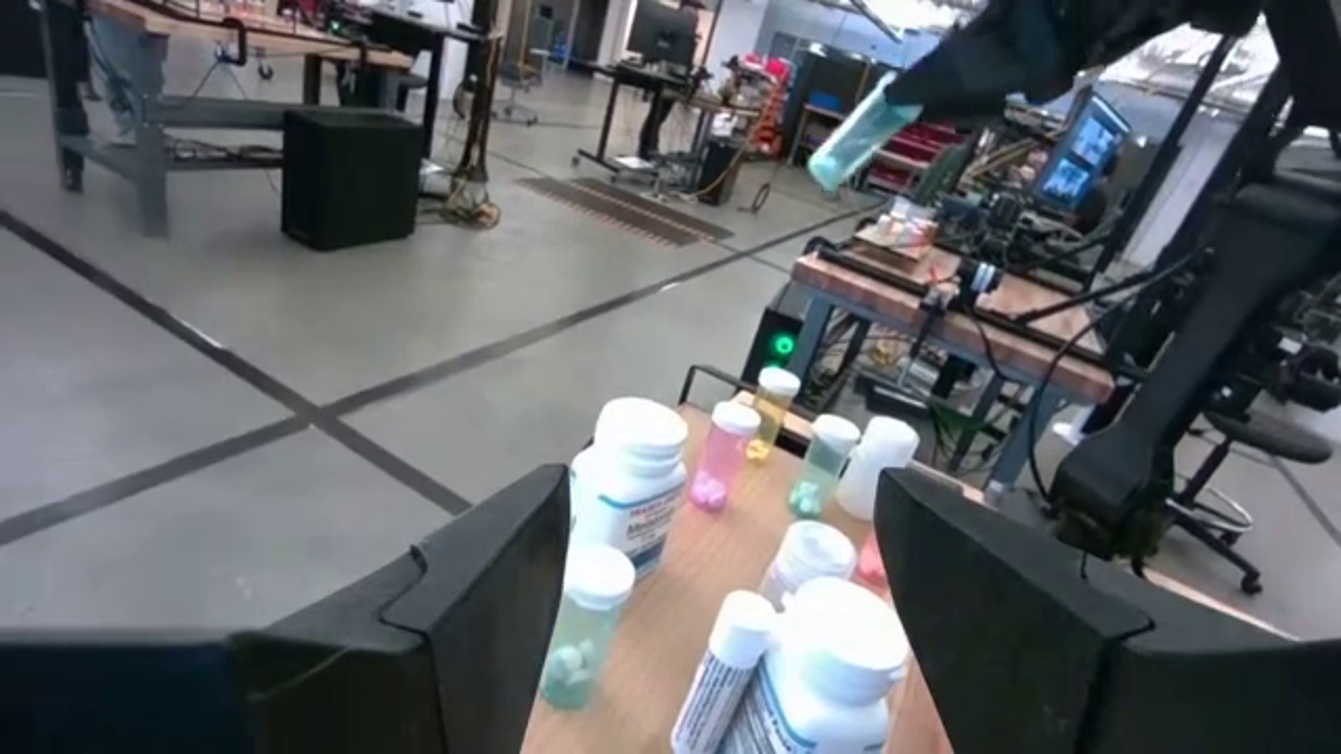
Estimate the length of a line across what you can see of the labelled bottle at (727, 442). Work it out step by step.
True size ≈ 6.6 cm
Edge pixels: (706, 507), (741, 404)
Apparent size = √((741 - 706)² + (507 - 404)²) = 109 px
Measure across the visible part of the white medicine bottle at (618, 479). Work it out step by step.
True size ≈ 5.4 cm
Edge pixels: (573, 464), (680, 501)
Apparent size = √((680 - 573)² + (501 - 464)²) = 113 px
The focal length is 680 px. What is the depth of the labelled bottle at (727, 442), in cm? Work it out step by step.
Depth = focal length · true size / apparent size = 680 · 6.6 / 109 = 41.2 cm
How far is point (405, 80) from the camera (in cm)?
349.2
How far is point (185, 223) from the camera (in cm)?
288.7
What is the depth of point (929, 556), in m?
0.089
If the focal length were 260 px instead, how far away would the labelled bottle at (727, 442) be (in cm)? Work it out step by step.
Depth = focal length · true size / apparent size = 260 · 6.6 / 109 = 15.7 cm
